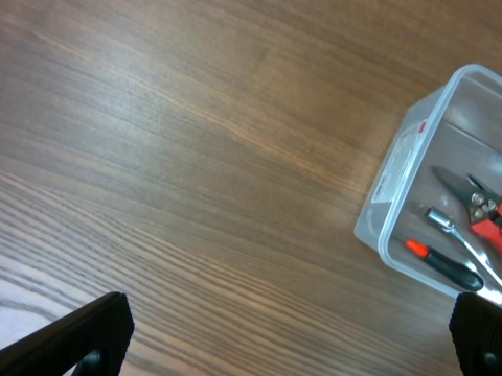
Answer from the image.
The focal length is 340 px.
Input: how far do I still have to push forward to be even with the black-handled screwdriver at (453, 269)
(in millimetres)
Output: Around 218 millimetres to go.
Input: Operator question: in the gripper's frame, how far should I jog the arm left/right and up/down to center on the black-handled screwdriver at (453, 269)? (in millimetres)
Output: It's 171 millimetres to the right and 166 millimetres down.
